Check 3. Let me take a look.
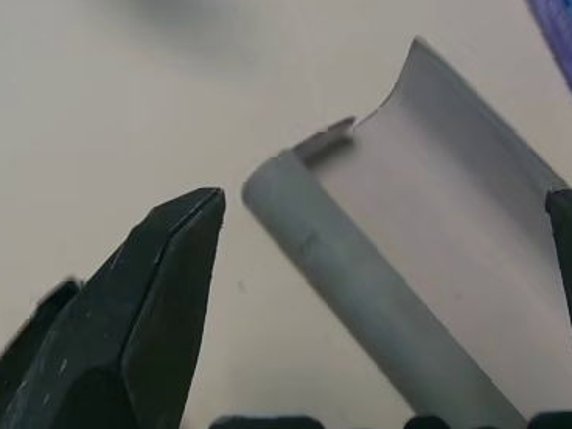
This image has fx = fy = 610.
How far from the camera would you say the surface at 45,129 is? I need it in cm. 24.2 cm
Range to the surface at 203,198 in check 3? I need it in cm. 11.3 cm
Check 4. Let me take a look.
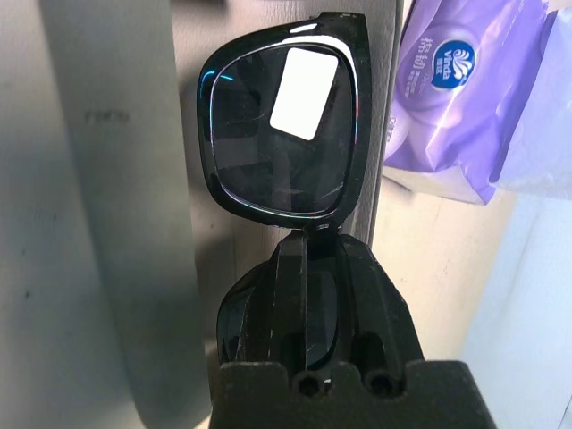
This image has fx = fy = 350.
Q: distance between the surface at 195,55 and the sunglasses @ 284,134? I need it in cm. 4.0 cm
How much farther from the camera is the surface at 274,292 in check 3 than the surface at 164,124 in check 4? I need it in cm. 14.7 cm
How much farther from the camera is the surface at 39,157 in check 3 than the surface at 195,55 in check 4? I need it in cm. 12.5 cm
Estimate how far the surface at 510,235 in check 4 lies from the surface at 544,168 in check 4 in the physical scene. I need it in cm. 88.0 cm
